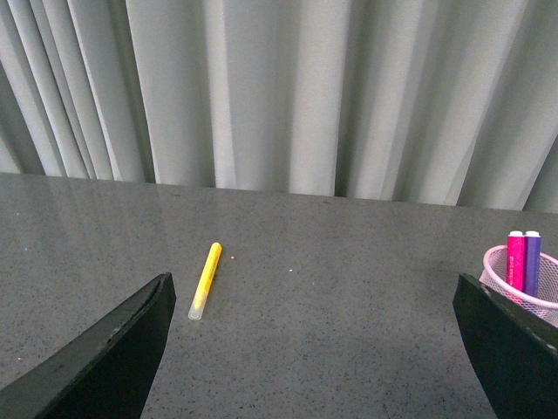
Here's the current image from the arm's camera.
Prompt: Give the range difference of the surface at (359, 38) relative to the surface at (452, 290). Give it in cm. Leave out the unit.
Response: 9.3

Prompt: Would you say the surface at (525, 404) is behind the surface at (210, 98), depth-wise, from the camera's view? Return a boolean.
Response: False

Prompt: Of the surface at (234, 275) and the surface at (244, 136), which lies nearer to the camera?
Response: surface at (234, 275)

Prompt: If I'm looking through this camera, how far away is the surface at (64, 183)? Give it in cm. Leave out the unit.
Response: 68.4

Prompt: Estimate how far the surface at (359, 38) lies from the surface at (452, 290) in the physical scene. Give it in cm. Leave out the unit.
Response: 40.8

Prompt: I want to know how far the surface at (210, 98) is from the surface at (64, 183). Give it in cm. Leave out the unit.
Response: 34.8

